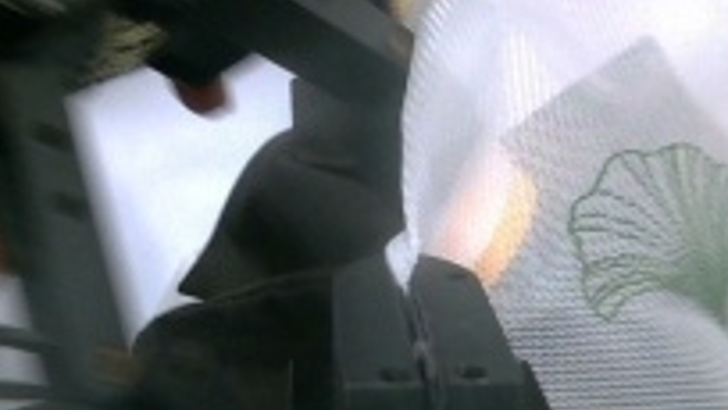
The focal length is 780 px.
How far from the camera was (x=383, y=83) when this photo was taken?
0.17m

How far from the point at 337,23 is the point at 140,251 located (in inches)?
7.50

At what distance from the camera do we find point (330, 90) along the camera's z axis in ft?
0.56

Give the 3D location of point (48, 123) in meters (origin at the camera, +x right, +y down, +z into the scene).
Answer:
(-0.046, -0.012, 0.112)

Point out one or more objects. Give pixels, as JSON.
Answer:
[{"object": "mesh bag", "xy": [719, 237]}]

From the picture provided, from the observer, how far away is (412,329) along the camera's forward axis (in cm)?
9.1

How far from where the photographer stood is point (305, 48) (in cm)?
16.2

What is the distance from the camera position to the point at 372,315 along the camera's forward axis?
9.3 centimetres

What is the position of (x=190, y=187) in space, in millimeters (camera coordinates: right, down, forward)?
(-76, -7, 337)

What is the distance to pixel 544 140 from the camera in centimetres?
18.8

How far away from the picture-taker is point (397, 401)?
0.257 ft

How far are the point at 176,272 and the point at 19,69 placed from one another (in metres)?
0.20

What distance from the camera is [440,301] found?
0.10 metres
